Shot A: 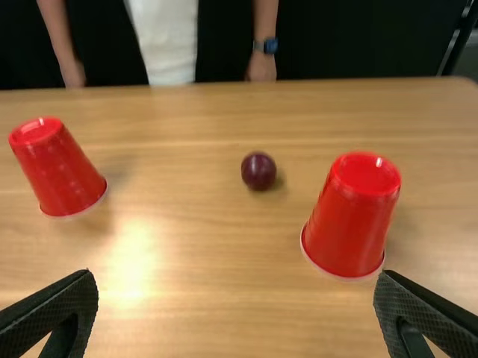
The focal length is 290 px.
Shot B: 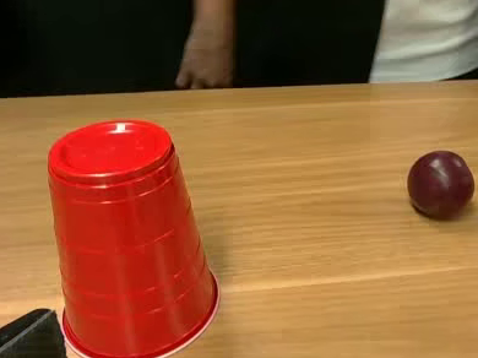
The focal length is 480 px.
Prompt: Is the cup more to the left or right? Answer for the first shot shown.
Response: Right

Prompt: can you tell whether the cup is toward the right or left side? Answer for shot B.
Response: Left

